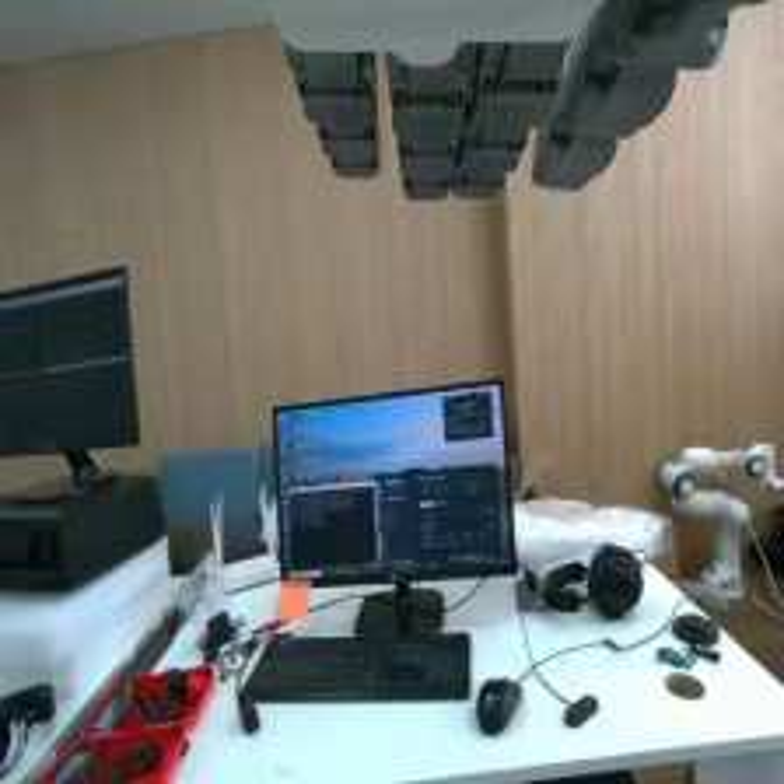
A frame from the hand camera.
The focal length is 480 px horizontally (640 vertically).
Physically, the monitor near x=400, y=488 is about 52.2 centimeters in length.
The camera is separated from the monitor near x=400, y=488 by 106.8 centimeters.
